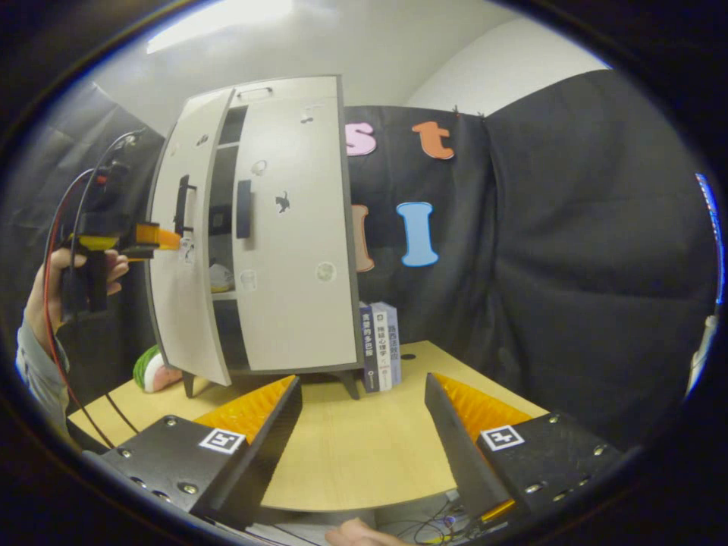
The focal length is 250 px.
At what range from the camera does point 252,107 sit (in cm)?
47.7

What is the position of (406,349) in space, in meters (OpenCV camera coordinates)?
(0.179, 0.361, 0.951)

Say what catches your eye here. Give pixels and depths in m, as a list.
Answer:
- pale shoe [221,278]: 0.529 m
- wooden table [346,455]: 0.322 m
- white shoe cabinet [290,227]: 0.495 m

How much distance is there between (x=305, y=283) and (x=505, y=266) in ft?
3.08

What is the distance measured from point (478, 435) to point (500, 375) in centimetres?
125.7

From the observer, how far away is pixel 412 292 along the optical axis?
3.382ft

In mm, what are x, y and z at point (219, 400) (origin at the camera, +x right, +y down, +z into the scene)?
(-391, 389, 485)

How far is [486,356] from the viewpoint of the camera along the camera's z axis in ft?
3.63

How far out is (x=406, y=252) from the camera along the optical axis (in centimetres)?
102.0

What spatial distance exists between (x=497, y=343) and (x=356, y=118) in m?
1.48

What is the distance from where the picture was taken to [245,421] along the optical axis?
8.3 centimetres

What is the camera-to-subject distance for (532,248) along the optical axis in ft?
2.77

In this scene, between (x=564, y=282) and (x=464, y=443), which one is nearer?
(x=464, y=443)

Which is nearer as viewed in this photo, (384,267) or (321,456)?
(321,456)

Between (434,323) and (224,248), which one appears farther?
(434,323)

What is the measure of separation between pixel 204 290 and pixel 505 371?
1.28 metres

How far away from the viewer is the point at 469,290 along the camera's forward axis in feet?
3.53

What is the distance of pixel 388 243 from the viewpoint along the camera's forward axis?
101.7 centimetres
